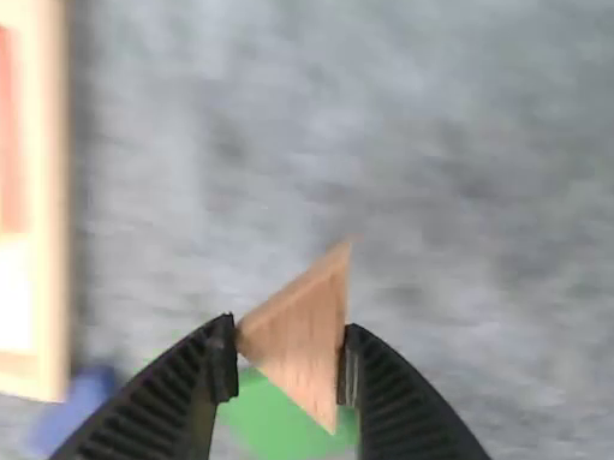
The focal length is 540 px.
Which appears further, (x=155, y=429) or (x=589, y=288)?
(x=589, y=288)

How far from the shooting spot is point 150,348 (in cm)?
16.7

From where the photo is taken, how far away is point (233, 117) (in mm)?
129

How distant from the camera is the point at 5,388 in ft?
0.530

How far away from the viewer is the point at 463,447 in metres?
0.088

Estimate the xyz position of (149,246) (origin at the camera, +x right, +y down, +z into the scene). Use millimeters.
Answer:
(-43, 5, 148)

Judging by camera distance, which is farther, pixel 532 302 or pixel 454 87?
pixel 532 302

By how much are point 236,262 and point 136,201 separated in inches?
1.22

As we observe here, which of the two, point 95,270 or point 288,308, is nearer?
point 288,308

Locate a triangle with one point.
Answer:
[304, 324]

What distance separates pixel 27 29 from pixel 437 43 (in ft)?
0.282

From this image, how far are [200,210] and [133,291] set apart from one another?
1.36 inches

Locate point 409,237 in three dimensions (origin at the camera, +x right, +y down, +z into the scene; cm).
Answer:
(2.7, 0.2, 14.5)

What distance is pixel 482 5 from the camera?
118 mm

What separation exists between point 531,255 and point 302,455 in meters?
0.095

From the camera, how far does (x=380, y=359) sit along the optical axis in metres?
0.111

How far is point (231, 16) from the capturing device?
0.386 ft

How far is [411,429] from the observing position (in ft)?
0.300
